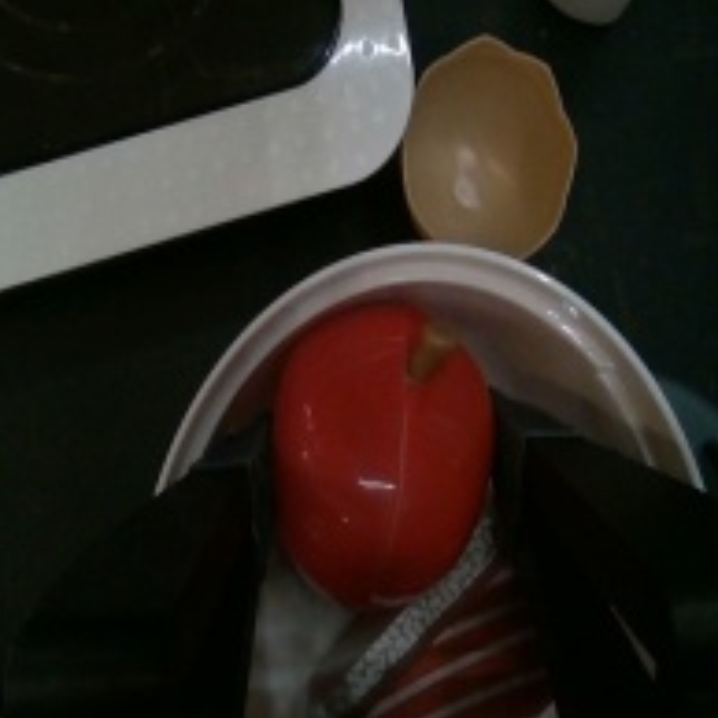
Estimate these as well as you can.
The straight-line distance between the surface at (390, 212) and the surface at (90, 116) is 8.2 centimeters.
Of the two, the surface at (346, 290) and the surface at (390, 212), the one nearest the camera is the surface at (346, 290).
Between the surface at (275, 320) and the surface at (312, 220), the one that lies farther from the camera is the surface at (312, 220).
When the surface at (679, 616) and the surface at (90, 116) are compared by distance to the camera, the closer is the surface at (679, 616).
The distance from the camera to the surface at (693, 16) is 17.5 centimeters.
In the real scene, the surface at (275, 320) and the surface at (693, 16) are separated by 14.9 centimeters, point to point.
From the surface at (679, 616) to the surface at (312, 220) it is 12.1 centimeters.
